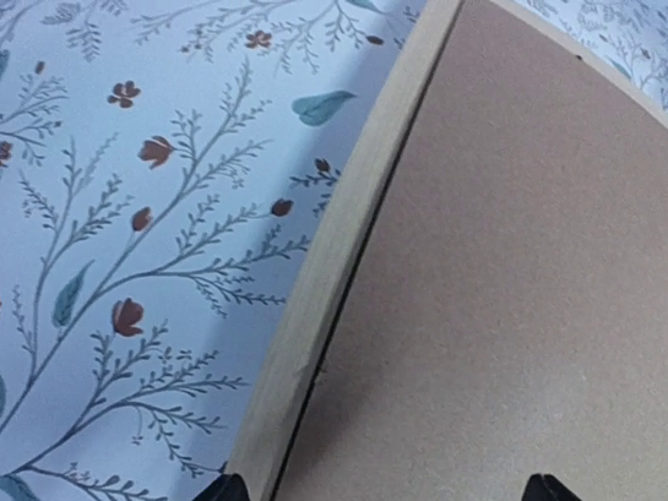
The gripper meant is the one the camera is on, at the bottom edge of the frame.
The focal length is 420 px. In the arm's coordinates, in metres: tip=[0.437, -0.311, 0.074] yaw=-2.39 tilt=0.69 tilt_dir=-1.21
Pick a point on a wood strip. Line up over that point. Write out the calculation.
Wood strip: at (275, 407)
Going straight down, the gripper lands at: (337, 451)
Gap right in the picture ~ -0.024 m
Gap up in the picture ~ 0.017 m
Picture right, in the arm's axes = (cos(yaw), sin(yaw)) = (cos(-2.39), sin(-2.39)) = (-0.731, -0.683)
Picture up, in the arm's axes = (-sin(yaw), cos(yaw)) = (0.683, -0.731)
Move = gap right * picture right + gap up * picture up = -0.024 * (-0.731, -0.683) + 0.017 * (0.683, -0.731) = (0.029, 0.004) m
Goal = tip + move = (0.437, -0.311) + (0.029, 0.004) = (0.466, -0.307) m
Length of the move = sqrt(0.029**2 + 0.004**2) = 0.029 m
Already lined up (within 0.02 m)? 0.029 >= 0.02, so no
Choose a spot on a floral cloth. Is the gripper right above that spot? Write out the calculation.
Floral cloth: at (177, 135)
Going straight down, the gripper lands at: (337, 451)
Gap right in the picture ~ -0.076 m
Gap up in the picture ~ 0.133 m
Picture right, in the arm's axes = (cos(yaw), sin(yaw)) = (cos(-2.39), sin(-2.39)) = (-0.731, -0.683)
Picture up, in the arm's axes = (-sin(yaw), cos(yaw)) = (0.683, -0.731)
Move = gap right * picture right + gap up * picture up = -0.076 * (-0.731, -0.683) + 0.133 * (0.683, -0.731) = (0.146, -0.045) m
Goal = tip + move = (0.437, -0.311) + (0.146, -0.045) = (0.583, -0.356) m
Length of the move = sqrt(0.146**2 + (-0.045)**2) = 0.153 m
Lined up (within 0.02 m)? 0.153 >= 0.02, so no
